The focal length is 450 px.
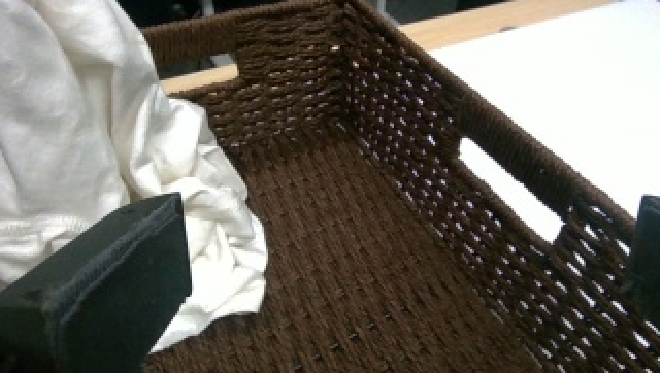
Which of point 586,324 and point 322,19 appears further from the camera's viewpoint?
point 322,19

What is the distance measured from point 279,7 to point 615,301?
0.881 ft

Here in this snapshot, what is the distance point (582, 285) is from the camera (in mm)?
212

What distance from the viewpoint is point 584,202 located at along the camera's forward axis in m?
0.193

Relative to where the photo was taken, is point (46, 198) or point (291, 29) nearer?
point (46, 198)

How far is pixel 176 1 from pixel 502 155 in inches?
79.51

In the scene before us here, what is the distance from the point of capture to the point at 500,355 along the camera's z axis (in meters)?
0.255

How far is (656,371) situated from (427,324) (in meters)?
0.118

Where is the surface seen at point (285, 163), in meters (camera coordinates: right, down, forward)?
(-0.035, -0.018, 0.364)

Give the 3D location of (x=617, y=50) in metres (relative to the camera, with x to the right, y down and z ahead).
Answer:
(0.362, -0.172, 0.529)

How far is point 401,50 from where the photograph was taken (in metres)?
0.287

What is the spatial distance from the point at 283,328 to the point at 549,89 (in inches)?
15.25

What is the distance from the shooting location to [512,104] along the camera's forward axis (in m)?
0.453

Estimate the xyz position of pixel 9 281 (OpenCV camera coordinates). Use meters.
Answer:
(-0.140, 0.042, 0.209)

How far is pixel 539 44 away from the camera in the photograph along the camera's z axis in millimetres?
535

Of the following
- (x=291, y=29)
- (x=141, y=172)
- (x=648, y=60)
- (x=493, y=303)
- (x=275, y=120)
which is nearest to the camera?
(x=141, y=172)

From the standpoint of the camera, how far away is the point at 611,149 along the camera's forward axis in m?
0.406

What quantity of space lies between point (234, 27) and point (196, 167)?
0.101m

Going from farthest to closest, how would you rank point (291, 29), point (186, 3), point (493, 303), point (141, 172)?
point (186, 3), point (291, 29), point (493, 303), point (141, 172)

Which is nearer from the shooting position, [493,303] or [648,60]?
[493,303]

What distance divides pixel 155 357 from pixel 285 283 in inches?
3.25

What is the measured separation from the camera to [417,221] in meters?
0.324

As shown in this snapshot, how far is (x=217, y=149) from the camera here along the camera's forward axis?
307 millimetres
